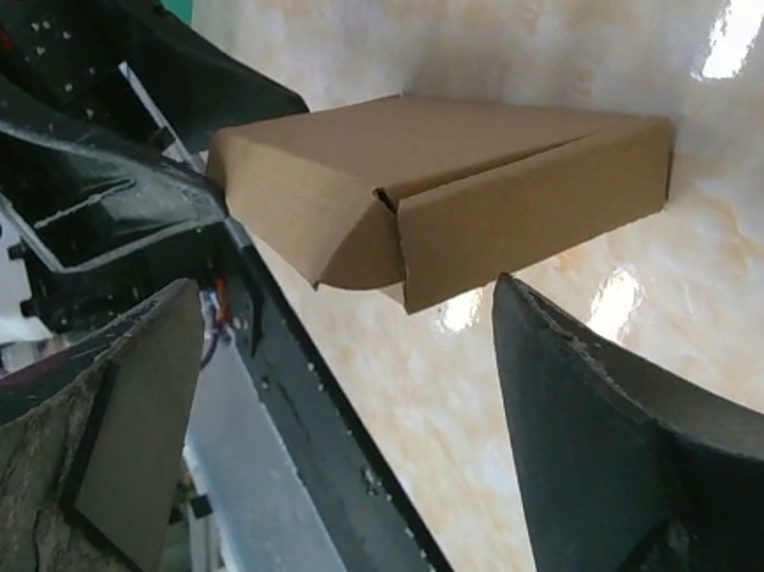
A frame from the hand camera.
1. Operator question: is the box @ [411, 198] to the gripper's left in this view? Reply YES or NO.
NO.
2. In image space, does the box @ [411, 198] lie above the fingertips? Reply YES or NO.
YES.
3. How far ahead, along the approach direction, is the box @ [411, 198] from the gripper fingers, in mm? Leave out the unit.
17
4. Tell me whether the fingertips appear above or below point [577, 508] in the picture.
Above.
